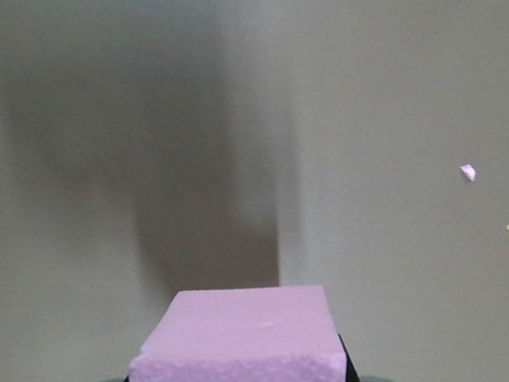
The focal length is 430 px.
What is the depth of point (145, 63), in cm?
22.0
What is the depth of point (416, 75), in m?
0.247
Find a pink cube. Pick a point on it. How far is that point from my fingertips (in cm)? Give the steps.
Where the fingertips would meet: pixel (248, 350), depth ≈ 16.4 cm
Pink cube: pixel (236, 374), depth ≈ 11.4 cm
Forward = object depth - fingertip depth = 11.4 - 16.4 = -5.0 cm
Right of the fingertips ≈ 0.0 cm
Down from the fingertips ≈ -1.2 cm
Total distance = √(forward² + right² + down²) = √((-5.0)² + 0.0² + (-1.2)²) = 5.1 cm
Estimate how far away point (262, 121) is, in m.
0.234
